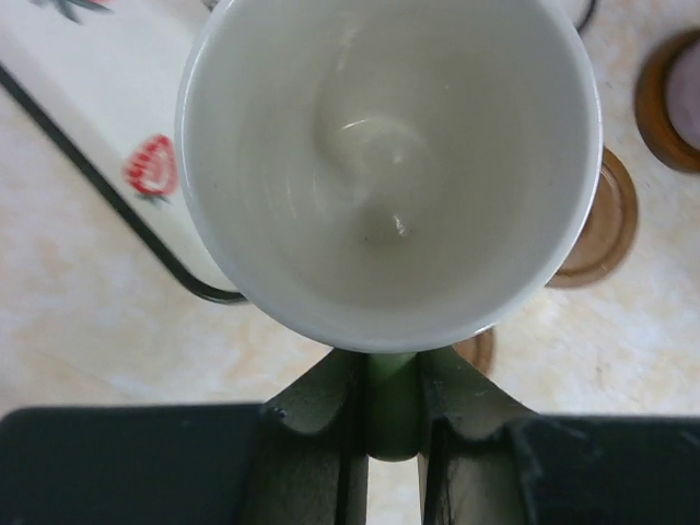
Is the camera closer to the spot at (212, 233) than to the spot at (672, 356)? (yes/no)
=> Yes.
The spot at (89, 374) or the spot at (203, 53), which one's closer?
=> The spot at (203, 53), I think.
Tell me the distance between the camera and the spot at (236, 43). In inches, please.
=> Roughly 3.6 inches.
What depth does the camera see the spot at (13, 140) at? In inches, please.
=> Roughly 12.3 inches.
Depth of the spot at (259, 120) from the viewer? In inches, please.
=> The spot at (259, 120) sits about 4.1 inches away.
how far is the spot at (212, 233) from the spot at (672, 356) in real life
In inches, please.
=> ~14.9 inches
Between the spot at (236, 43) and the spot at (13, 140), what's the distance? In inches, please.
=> Roughly 11.5 inches.
